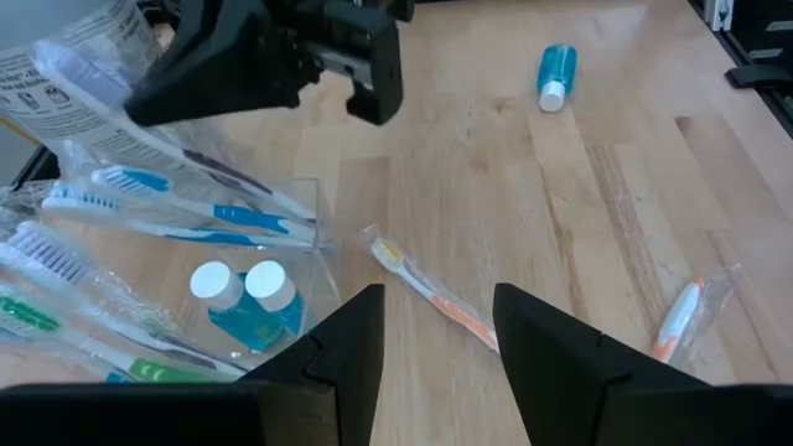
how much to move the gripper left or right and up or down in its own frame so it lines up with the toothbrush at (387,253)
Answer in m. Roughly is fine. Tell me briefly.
It's 0.02 m to the left and 0.07 m down.
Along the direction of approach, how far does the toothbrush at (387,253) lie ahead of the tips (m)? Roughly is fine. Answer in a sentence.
The approach depth from the fingertips to the toothbrush at (387,253) is about 0.20 m.
